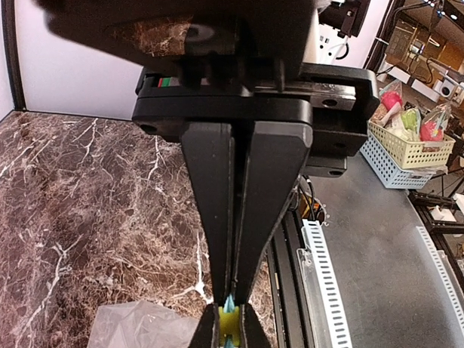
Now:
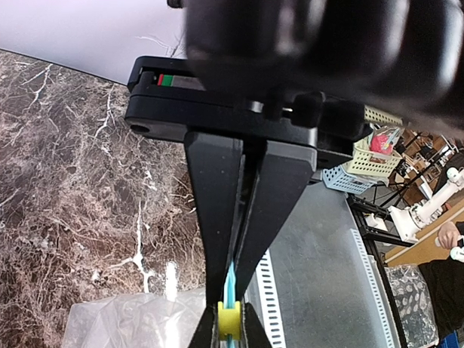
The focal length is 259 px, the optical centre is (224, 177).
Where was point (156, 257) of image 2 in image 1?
hidden
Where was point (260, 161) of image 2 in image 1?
moved
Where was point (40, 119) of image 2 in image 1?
[94, 170]
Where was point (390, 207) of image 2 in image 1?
[455, 196]
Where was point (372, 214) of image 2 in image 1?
[437, 207]
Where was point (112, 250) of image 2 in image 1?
[174, 281]
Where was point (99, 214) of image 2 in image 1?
[159, 249]
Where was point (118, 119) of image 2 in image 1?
[168, 159]
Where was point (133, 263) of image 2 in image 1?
[195, 291]
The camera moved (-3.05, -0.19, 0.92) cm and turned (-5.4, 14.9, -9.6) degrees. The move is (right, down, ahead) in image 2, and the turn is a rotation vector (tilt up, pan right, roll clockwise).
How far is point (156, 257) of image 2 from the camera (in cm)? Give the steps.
Same point in image 1: hidden, so can't triangulate
Depth ~ 35.3 cm
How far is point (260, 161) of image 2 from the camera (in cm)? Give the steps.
Same point in image 1: it moved, so can't triangulate
Depth ~ 8.8 cm
